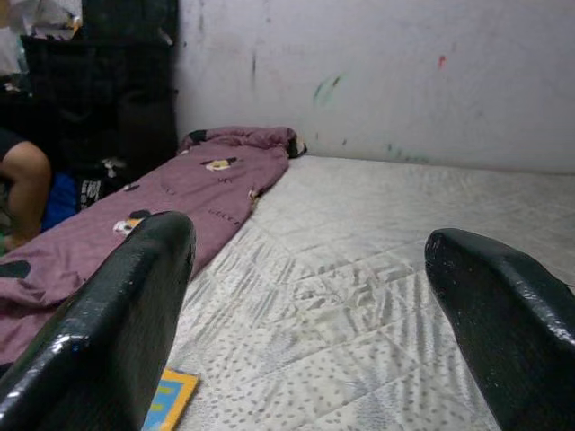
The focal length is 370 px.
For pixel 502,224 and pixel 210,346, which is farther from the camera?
pixel 502,224
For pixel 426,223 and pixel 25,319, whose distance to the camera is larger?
pixel 426,223
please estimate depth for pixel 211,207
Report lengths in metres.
0.985 meters
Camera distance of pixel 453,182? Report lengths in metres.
1.213 meters
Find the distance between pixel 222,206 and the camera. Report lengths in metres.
0.993 meters
